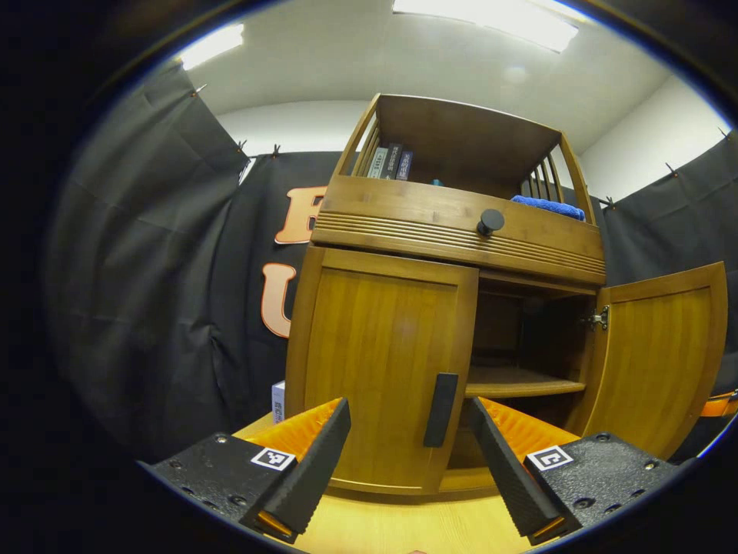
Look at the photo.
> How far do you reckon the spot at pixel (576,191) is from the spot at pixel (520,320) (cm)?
Looks like 45.5 centimeters.
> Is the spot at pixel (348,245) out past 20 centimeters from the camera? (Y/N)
Y
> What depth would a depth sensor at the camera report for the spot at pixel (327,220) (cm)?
The camera is 39.7 centimeters from the spot at pixel (327,220).
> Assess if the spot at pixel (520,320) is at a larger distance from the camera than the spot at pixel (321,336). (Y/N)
Y
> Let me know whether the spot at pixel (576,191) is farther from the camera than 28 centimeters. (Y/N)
Y
